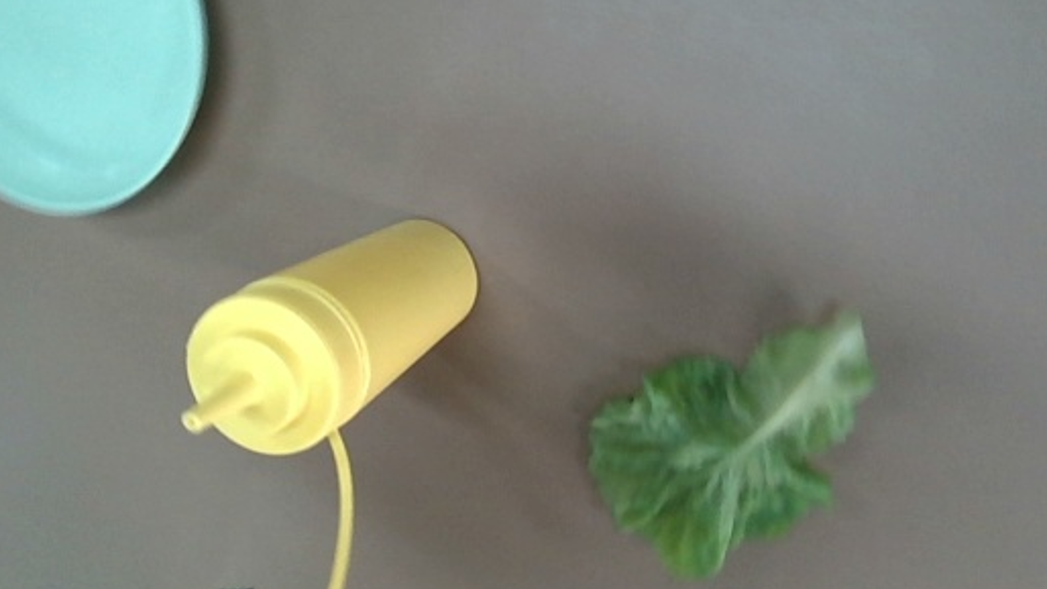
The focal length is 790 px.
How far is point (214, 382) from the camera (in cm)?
27.6
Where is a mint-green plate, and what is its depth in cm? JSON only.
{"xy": [49, 21], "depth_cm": 43.3}
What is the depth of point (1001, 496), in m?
0.402
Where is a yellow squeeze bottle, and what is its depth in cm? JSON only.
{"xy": [308, 343], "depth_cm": 27.5}
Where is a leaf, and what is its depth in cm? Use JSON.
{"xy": [701, 469], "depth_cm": 41.6}
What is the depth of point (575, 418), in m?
0.443
